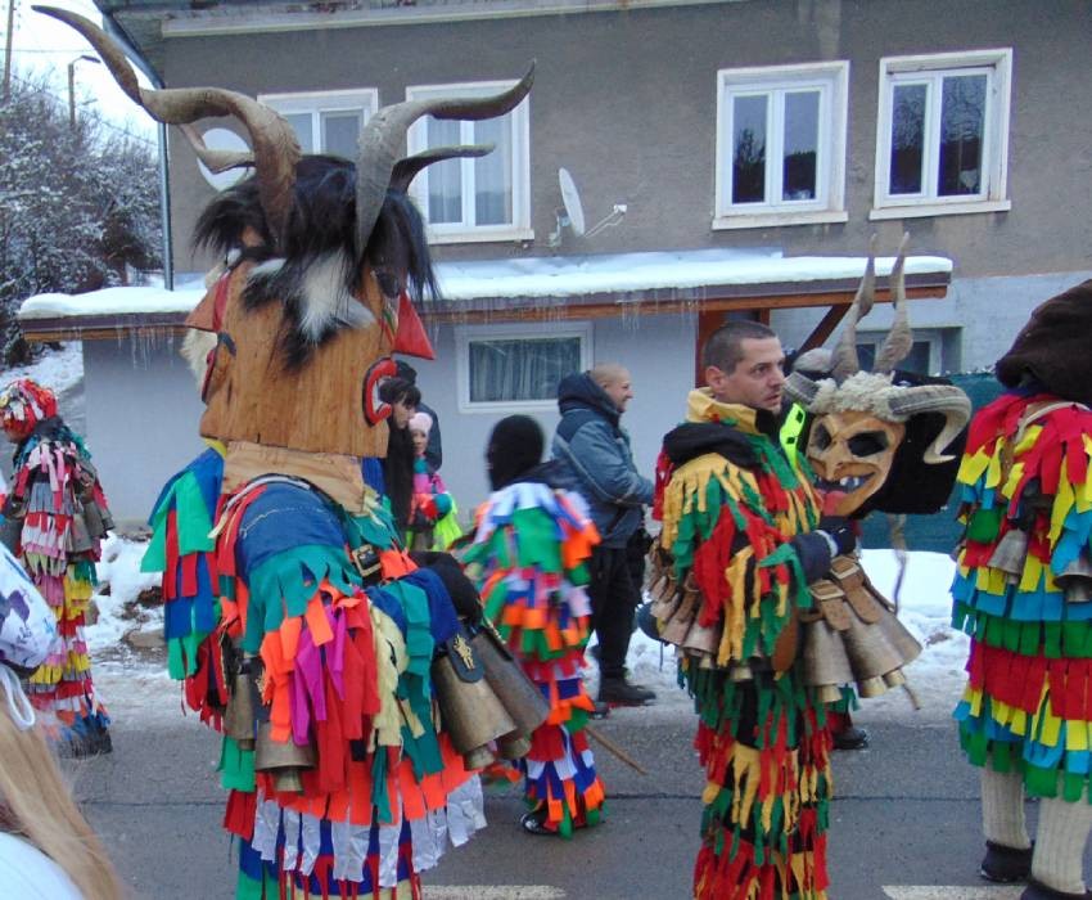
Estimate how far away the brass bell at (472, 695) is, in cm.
199.4
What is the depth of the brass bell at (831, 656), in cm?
270.9
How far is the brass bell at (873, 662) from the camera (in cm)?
272.5
